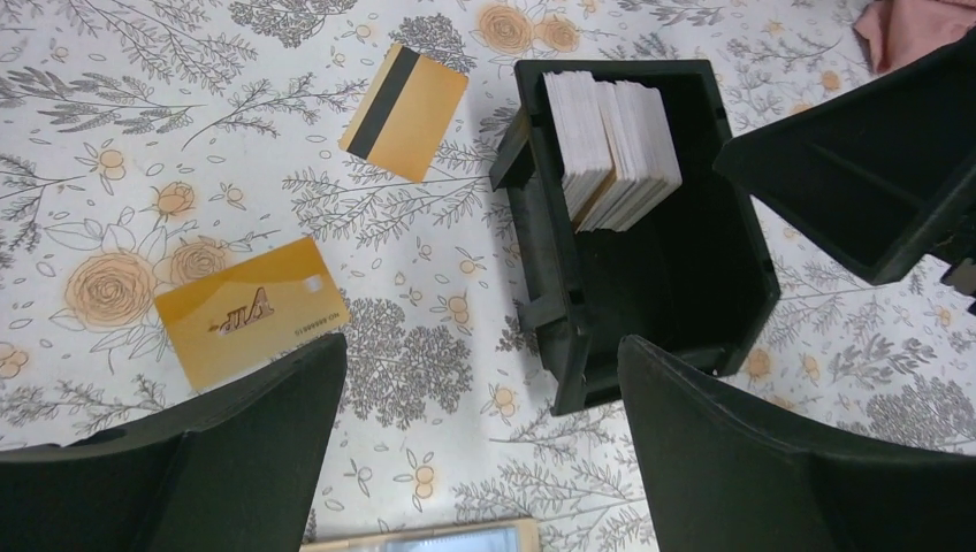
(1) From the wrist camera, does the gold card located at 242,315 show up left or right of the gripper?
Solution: Left.
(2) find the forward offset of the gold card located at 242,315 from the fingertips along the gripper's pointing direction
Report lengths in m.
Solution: 0.072 m.
